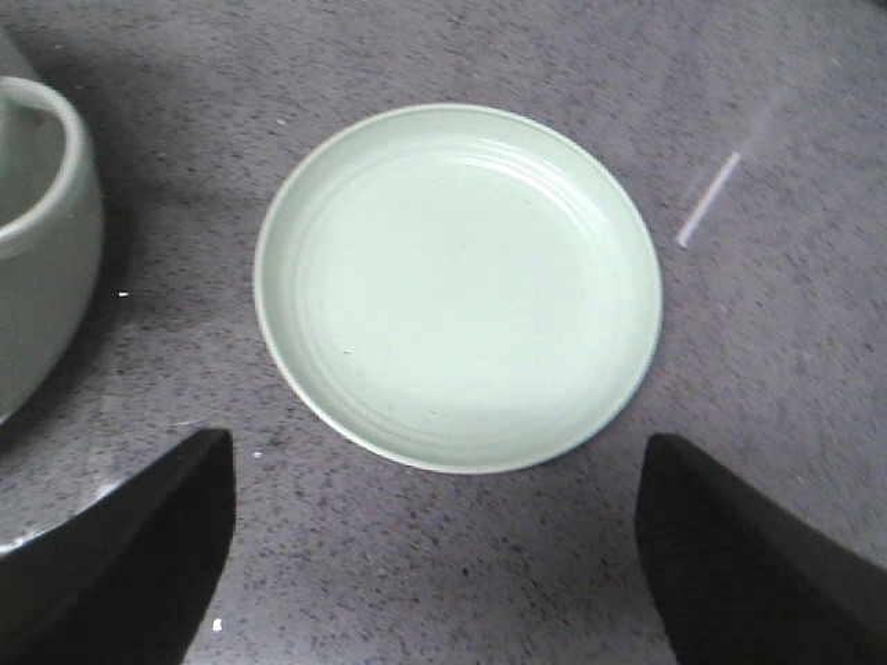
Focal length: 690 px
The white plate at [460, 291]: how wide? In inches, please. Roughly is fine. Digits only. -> 8
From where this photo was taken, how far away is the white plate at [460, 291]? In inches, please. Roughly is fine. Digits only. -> 14
